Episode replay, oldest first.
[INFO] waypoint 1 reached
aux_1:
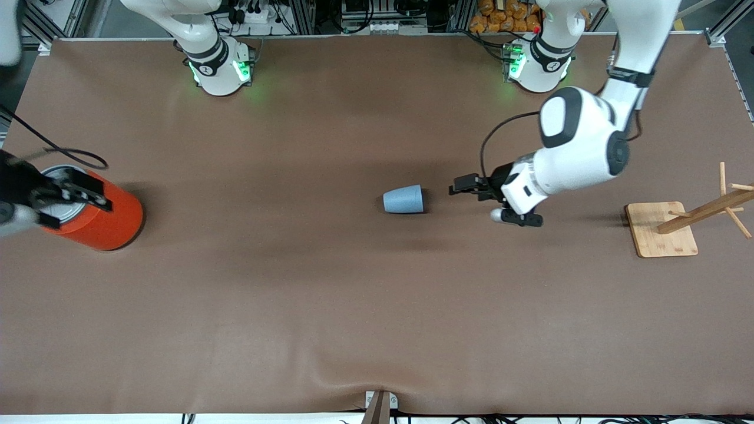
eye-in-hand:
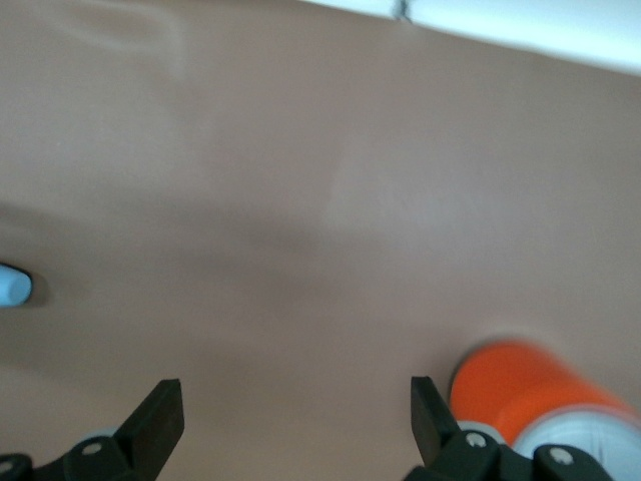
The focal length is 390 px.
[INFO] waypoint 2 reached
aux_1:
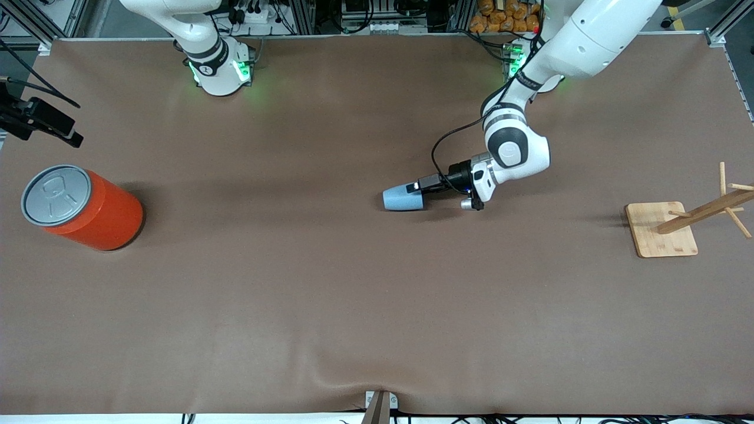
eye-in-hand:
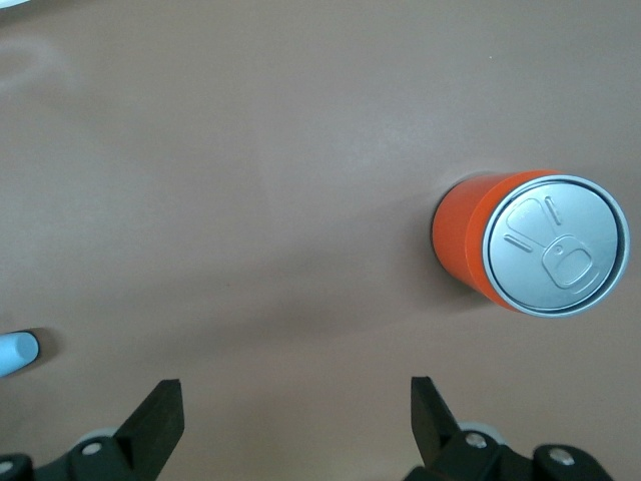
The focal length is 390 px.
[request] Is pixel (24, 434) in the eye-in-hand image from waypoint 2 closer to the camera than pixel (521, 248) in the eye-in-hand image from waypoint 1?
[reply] No.
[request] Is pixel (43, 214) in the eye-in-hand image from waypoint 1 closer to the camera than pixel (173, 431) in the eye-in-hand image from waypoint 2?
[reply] No.
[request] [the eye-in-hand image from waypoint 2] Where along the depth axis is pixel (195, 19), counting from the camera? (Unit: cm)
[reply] Approx. 60.9cm.
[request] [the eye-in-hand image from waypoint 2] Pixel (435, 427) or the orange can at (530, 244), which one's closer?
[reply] Pixel (435, 427).
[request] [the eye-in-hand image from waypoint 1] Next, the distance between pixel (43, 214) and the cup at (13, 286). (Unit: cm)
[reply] Approx. 12.5cm.
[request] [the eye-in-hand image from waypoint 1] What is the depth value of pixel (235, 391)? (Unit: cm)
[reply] Approx. 64.3cm.
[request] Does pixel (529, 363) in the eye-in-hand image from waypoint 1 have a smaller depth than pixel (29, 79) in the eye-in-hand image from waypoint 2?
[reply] Yes.
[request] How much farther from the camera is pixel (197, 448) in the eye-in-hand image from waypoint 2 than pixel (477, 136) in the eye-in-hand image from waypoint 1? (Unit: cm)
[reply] 14.5cm.
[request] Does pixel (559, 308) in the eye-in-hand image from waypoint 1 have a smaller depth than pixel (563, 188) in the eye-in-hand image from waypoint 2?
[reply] No.
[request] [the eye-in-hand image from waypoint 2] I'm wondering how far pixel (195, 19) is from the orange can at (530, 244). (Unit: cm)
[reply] Approx. 58.9cm.
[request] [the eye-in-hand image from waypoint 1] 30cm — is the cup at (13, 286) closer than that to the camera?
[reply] No.
